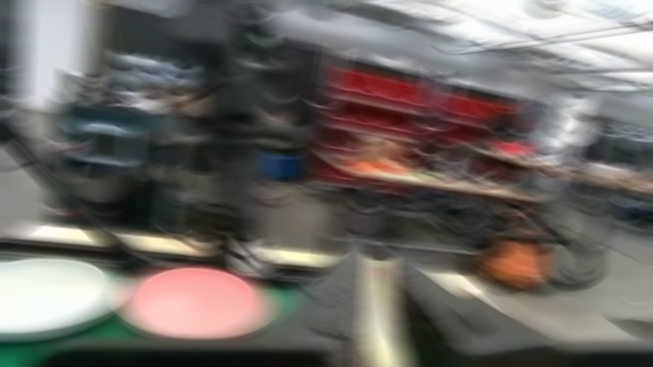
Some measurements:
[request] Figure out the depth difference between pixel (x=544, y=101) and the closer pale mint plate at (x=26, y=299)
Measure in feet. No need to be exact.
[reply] ~15ft
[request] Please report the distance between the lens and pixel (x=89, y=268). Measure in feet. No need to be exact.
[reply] ~2ft
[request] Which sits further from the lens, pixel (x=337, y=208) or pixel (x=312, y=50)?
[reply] Pixel (x=312, y=50)
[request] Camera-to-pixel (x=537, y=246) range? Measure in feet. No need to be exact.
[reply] ~10ft
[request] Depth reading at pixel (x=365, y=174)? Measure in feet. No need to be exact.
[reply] ~10ft
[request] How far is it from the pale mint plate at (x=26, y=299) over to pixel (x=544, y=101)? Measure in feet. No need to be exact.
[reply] ~19ft
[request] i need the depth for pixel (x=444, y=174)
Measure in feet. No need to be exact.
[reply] ~11ft
